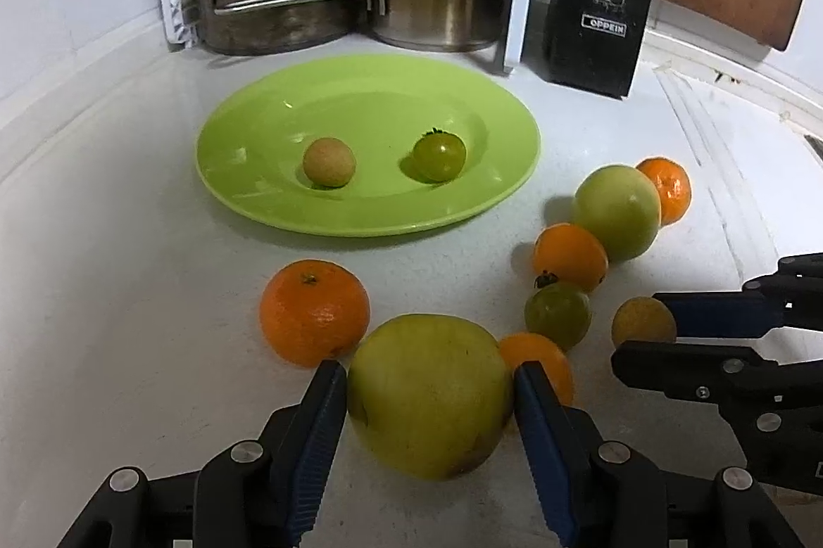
### Based on the photo, is the small green tomato seen at (438, 157) too wide to grip with fingers that open to 5 cm?
A) Yes
B) No
B) No

### Imagine someone sliding the lime-green shallow plastic plate seen at (498, 184) over to the bright orange mandarin. Right or left, in the image?
A) right
B) left
B) left

### Which direction, right or left, would a robot push the lime-green shallow plastic plate seen at (498, 184) to get it to the small yellowish-brown fruit seen at (642, 321)?
A) right
B) left
A) right

